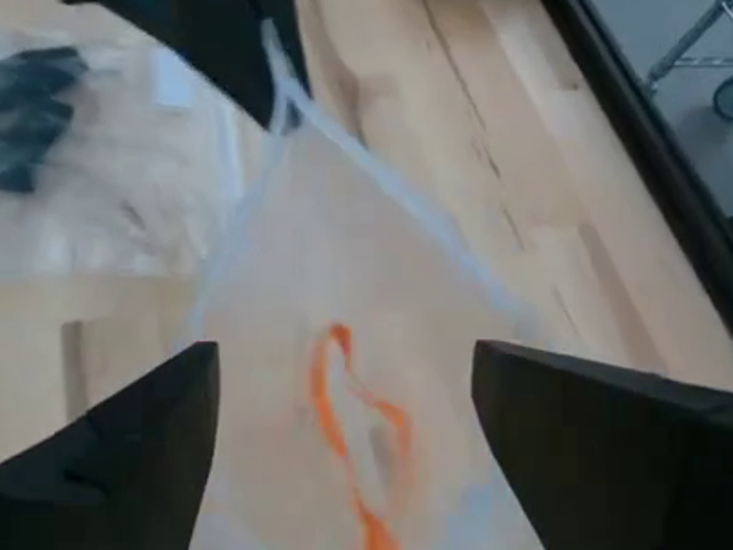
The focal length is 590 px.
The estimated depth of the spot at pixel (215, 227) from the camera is 0.299 m.
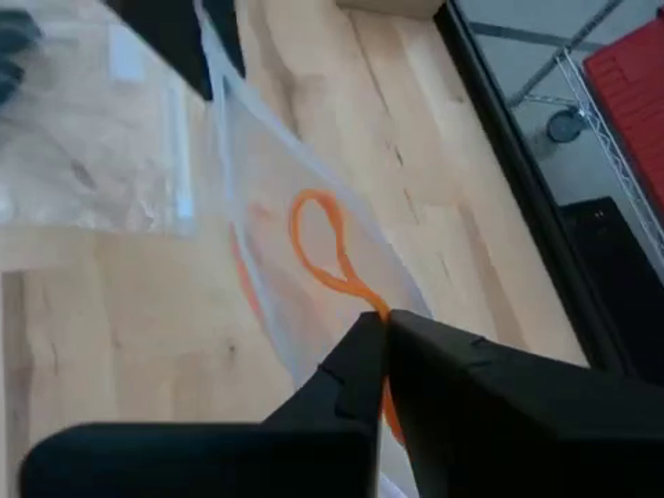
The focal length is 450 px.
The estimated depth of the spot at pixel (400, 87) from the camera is 0.383 m.
